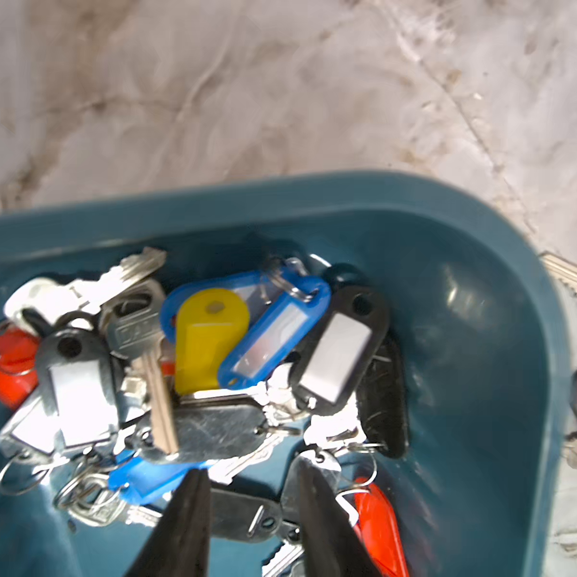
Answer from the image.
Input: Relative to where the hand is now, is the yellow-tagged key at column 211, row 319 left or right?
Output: left
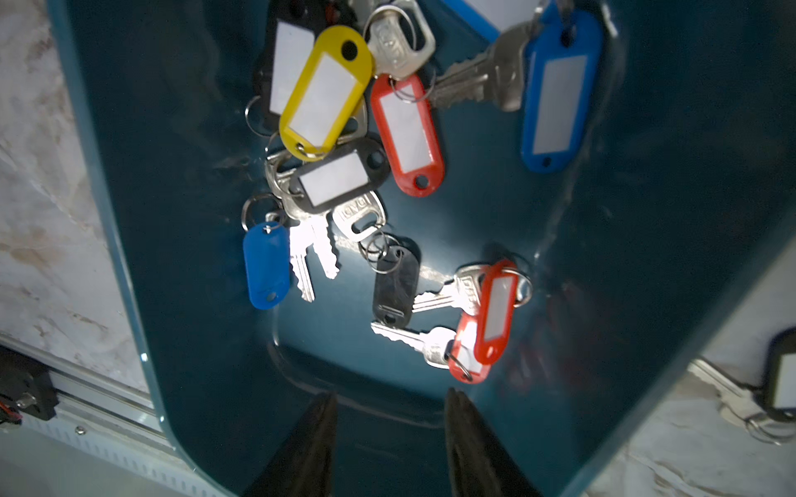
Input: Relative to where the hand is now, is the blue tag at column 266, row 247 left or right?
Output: left
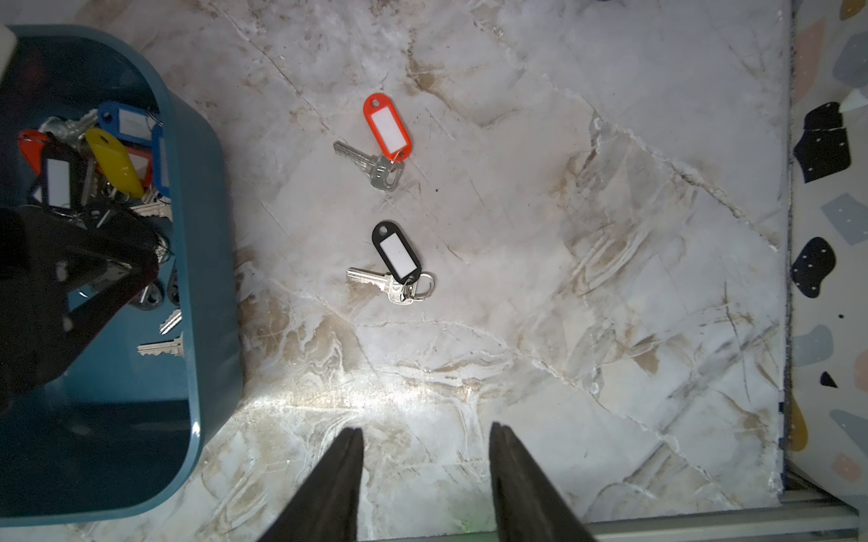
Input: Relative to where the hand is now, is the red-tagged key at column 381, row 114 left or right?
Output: left
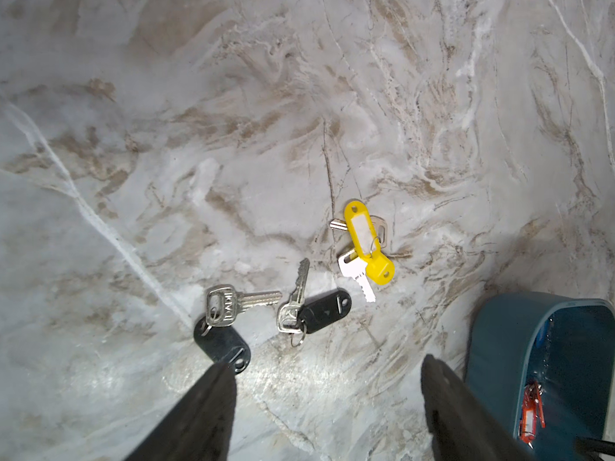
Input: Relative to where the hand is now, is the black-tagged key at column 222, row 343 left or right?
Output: left
